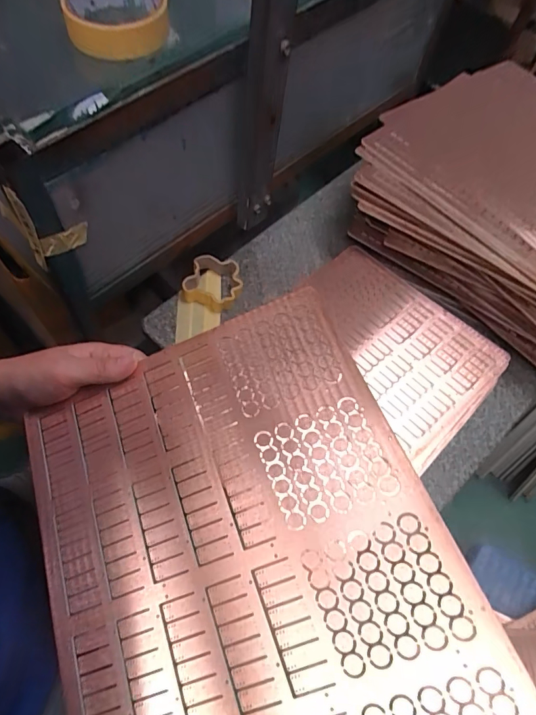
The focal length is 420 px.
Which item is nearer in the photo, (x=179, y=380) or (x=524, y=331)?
(x=179, y=380)

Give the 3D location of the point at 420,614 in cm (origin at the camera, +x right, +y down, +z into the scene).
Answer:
(7.9, 13.6, 20.7)

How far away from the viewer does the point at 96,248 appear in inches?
16.95

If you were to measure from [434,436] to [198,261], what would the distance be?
36.2 centimetres

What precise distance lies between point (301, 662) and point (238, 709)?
0.042 m

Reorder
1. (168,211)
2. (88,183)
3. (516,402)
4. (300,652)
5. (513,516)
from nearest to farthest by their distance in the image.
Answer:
(300,652), (88,183), (168,211), (516,402), (513,516)

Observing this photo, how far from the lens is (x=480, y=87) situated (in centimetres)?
69.8

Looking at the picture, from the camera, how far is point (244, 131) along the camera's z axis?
1.572 feet

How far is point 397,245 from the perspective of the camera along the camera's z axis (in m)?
0.584

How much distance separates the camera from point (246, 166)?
0.514m

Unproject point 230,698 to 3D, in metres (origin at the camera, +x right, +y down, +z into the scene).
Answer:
(-0.020, 0.185, 0.194)

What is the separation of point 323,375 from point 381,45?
52.3 cm

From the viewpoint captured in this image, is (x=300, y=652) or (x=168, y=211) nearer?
(x=300, y=652)

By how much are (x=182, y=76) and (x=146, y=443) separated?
1.033ft

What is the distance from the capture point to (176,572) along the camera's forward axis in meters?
0.232

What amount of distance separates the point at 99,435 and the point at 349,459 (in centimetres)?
17.6

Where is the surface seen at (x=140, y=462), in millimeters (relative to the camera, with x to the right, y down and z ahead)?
(-89, 75, 270)

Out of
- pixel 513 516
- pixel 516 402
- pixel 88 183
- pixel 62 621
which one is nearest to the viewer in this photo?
pixel 62 621

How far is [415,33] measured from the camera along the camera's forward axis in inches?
25.74

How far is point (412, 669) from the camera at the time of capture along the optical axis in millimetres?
193

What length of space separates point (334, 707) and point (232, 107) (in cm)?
49.3

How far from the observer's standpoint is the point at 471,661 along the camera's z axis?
19.3 centimetres
